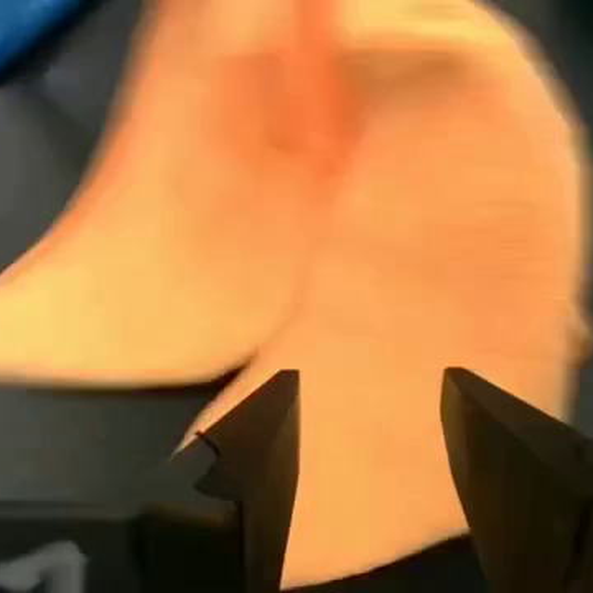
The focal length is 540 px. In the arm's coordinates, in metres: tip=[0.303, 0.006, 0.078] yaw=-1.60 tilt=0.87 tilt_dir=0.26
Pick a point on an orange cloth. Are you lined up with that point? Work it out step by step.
Orange cloth: at (333, 247)
Going straight down, the gripper lands at: (429, 456)
Offset right in the picture ≈ -0.028 m
Offset up in the picture ≈ 0.080 m
Picture right, in the arm's axes = (cos(yaw), sin(yaw)) = (cos(-1.60), sin(-1.60)) = (-0.029, -1.000)
Picture up, in the arm's axes = (-sin(yaw), cos(yaw)) = (1.000, -0.029)
Move = offset right * picture right + offset up * picture up = -0.028 * (-0.029, -1.000) + 0.080 * (1.000, -0.029) = (0.081, 0.026) m
New position = tip + move = (0.303, 0.006) + (0.081, 0.026) = (0.384, 0.032) m
Distance to move = sqrt(0.081^2 + 0.026^2) = 0.085 m
Lined up (within 0.02 m)? 0.085 >= 0.02, so no
